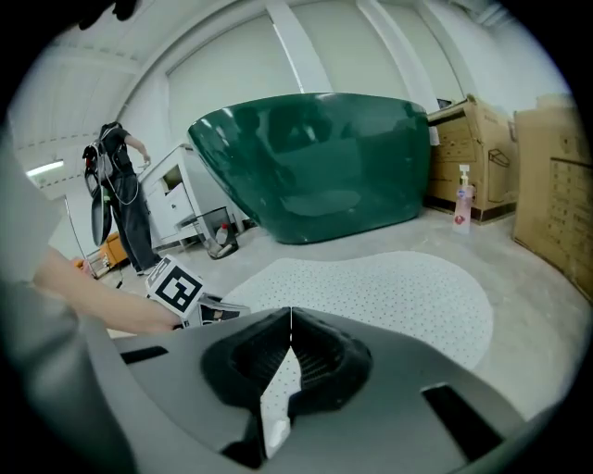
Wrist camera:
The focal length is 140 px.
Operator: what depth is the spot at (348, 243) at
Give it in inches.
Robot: 20.9 in
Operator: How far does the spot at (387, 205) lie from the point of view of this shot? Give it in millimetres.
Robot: 511 mm
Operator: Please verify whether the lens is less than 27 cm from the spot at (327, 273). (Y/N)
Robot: N
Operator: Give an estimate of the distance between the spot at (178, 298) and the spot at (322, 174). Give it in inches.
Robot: 19.8 in
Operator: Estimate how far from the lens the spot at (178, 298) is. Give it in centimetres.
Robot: 15.1 cm
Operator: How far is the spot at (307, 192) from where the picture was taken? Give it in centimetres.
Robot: 48.9 cm
